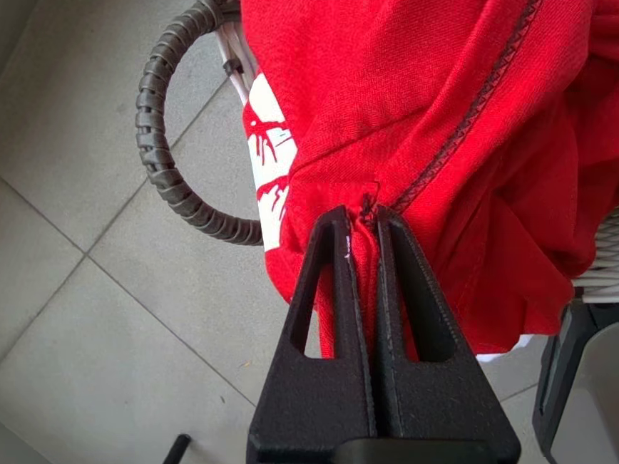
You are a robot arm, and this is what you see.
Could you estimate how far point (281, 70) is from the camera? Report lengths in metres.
Its depth is about 0.161 m.
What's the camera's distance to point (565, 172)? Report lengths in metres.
The depth is 0.147 m.
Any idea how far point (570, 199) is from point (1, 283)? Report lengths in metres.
My estimate is 0.929 m.
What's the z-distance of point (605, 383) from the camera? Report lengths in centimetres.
Estimated at 37.0 cm.
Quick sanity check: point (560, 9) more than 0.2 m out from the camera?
no
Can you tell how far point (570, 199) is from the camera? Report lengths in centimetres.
Depth: 15.0 cm.
